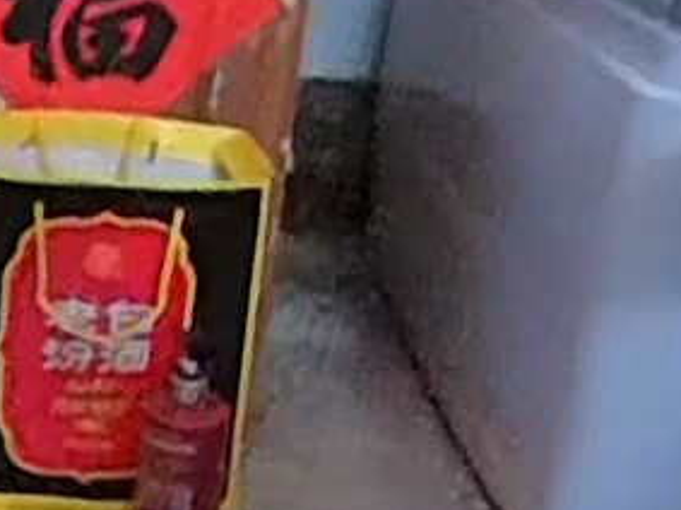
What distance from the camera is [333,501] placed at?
52.38 inches

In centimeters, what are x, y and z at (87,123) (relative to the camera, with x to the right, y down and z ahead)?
(-20.4, -10.6, 130.4)

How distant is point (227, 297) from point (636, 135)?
326mm

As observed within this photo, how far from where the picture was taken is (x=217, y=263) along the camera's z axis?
127.5cm

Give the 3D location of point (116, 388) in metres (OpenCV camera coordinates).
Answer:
(-0.172, 0.103, 1.239)

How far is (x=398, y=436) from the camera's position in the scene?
54.81 inches

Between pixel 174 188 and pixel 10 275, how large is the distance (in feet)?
0.468

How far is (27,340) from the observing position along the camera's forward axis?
1.229 metres

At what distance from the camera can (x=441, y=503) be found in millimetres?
1369

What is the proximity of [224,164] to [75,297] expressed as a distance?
0.169 meters

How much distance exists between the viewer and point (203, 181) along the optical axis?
125.9 centimetres

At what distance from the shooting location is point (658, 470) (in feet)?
4.120

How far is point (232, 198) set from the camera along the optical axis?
1267 mm

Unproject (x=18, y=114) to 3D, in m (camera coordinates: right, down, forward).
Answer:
(-0.260, -0.115, 1.297)

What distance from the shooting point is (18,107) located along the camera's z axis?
131.7cm
